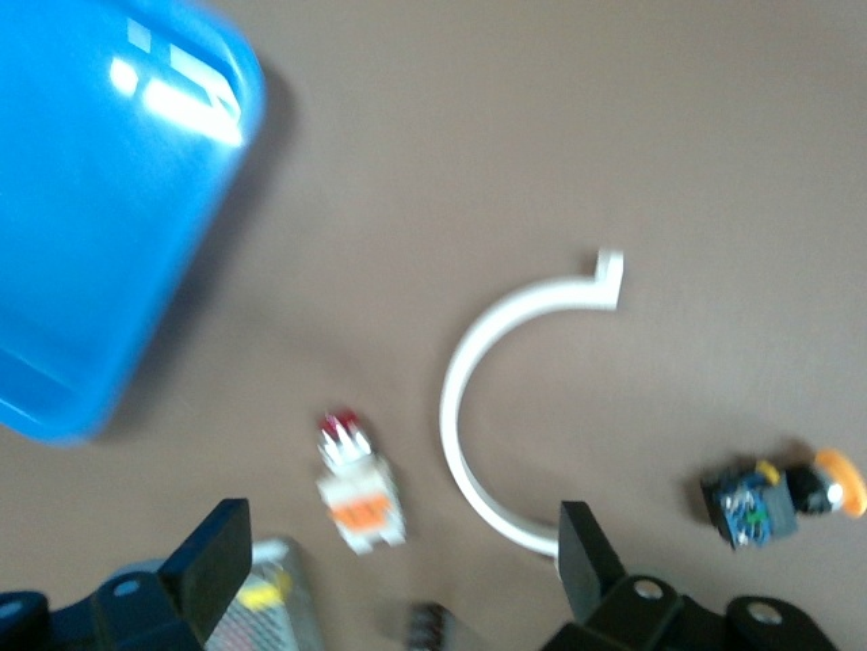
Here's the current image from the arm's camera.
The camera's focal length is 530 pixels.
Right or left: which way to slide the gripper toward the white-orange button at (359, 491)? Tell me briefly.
Left.
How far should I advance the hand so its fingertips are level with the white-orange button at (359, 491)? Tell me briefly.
Approximately 13.7 cm.
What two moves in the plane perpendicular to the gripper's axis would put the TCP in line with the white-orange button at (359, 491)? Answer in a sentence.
Move the gripper 3.5 cm to the left and 4.3 cm down.
